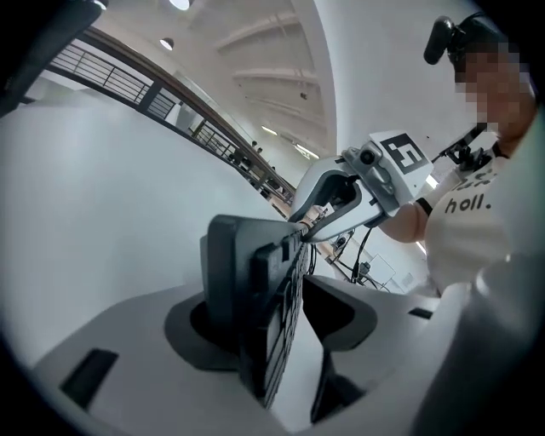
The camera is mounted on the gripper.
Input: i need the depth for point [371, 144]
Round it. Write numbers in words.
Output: five inches
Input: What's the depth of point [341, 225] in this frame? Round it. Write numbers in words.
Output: five inches
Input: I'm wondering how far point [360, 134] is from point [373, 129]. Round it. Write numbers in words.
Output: sixteen inches
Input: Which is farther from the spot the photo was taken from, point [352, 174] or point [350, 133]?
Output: point [350, 133]
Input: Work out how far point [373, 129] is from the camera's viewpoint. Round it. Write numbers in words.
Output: eighty inches
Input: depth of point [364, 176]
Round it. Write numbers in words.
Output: five inches
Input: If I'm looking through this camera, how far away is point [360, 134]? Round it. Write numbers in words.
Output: eighty-two inches
